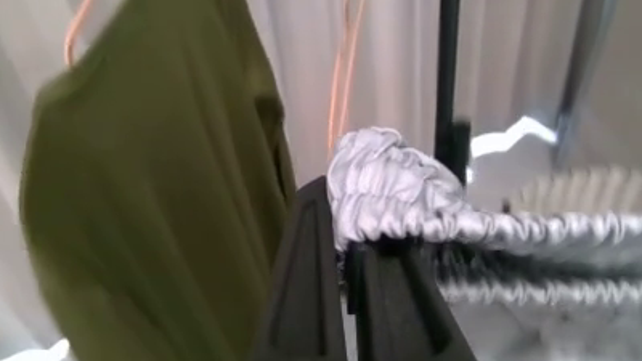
Q1. How far from the camera would you say point (x=98, y=55) is? Use m. Just the number.
A1. 0.35

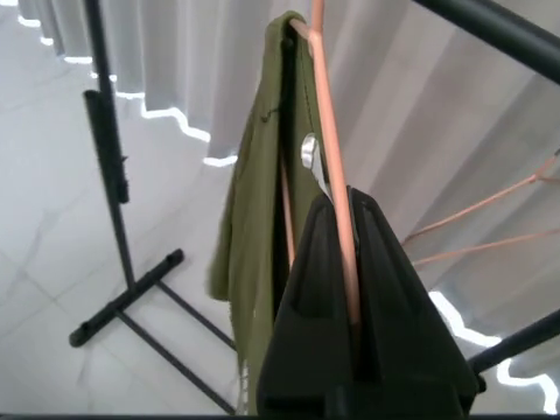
Q2. How far from the camera would you say point (x=195, y=79) is? Use m. Just the number.
A2. 1.52

